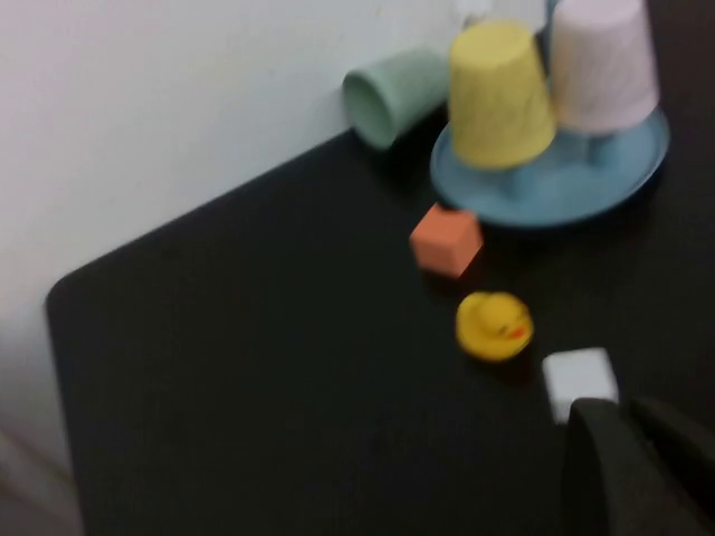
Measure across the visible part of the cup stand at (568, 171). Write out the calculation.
Actual size ≈ 19.6 cm
Opposite edges: (431, 182), (663, 164)
Apparent size = √((663 − 431)² + (182 − 164)²) = 233 px
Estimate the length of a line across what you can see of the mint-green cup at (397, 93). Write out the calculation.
Actual size ≈ 7.3 cm
Opposite edges: (385, 59), (410, 128)
Apparent size = √((410 − 385)² + (128 − 59)²) = 73 px
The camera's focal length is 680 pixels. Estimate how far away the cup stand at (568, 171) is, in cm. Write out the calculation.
Distance from the camera = focal length × actual size / apparent size = 680 × 19.6 / 233 = 57.2 cm
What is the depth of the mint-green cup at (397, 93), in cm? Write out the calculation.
Distance from the camera = focal length × actual size / apparent size = 680 × 7.3 / 73 = 68.0 cm
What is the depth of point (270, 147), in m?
0.71
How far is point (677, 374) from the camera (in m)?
0.43
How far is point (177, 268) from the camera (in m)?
0.65
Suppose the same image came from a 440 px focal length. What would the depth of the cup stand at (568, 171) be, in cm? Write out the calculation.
Distance from the camera = focal length × actual size / apparent size = 440 × 19.6 / 233 = 37.0 cm
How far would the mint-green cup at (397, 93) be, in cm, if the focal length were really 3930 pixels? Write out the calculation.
Distance from the camera = focal length × actual size / apparent size = 3930 × 7.3 / 73 = 393.0 cm
